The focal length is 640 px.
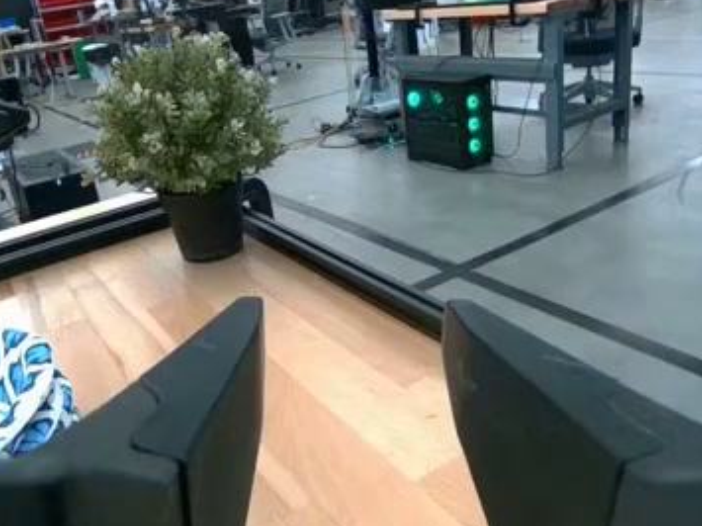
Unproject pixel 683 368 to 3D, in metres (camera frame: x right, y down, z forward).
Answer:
(0.921, 0.292, 1.872)

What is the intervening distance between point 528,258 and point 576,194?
0.76 metres

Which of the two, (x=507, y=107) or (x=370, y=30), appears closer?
(x=507, y=107)

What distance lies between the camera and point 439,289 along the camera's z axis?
2442 mm

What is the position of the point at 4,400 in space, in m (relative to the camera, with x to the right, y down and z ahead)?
(-0.209, 0.083, 0.369)

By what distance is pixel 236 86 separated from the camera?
0.58 metres

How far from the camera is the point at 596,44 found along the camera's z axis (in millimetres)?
3582

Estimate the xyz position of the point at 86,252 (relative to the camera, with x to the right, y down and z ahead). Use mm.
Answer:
(-310, -13, 718)

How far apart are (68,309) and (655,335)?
1886mm

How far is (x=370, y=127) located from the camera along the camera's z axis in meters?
4.40

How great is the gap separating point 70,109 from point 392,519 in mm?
4778

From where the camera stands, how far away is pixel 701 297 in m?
2.20

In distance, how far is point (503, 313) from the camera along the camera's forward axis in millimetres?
2245

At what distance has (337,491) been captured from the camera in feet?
1.13

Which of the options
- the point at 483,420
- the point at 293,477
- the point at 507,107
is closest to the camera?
the point at 483,420

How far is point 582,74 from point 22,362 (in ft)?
13.41

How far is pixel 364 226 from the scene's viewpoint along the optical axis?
10.197 feet

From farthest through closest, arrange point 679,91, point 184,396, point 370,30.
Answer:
1. point 679,91
2. point 370,30
3. point 184,396

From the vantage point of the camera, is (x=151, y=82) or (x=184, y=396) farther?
(x=151, y=82)

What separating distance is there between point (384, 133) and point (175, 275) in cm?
385.3

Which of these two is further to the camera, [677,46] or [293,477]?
[677,46]

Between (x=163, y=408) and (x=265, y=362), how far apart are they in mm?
406

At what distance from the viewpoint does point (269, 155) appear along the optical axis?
1.925ft
